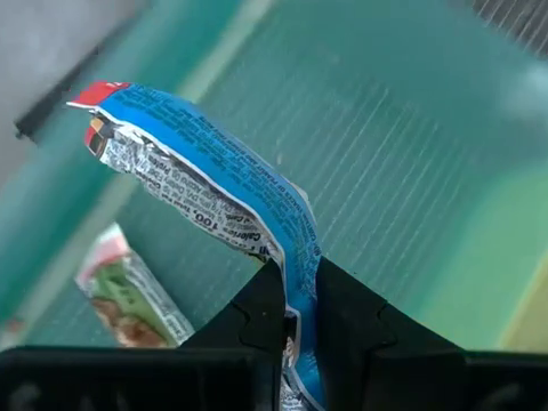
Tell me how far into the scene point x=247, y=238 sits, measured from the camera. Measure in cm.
9.6 cm
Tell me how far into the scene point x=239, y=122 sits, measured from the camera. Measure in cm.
21.5 cm
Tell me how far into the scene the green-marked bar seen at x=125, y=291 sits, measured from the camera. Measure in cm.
16.7 cm
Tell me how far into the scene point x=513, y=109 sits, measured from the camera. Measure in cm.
23.9 cm
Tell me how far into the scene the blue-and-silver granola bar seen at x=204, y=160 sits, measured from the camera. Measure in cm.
8.8 cm
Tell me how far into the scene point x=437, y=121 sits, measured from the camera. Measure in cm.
23.1 cm
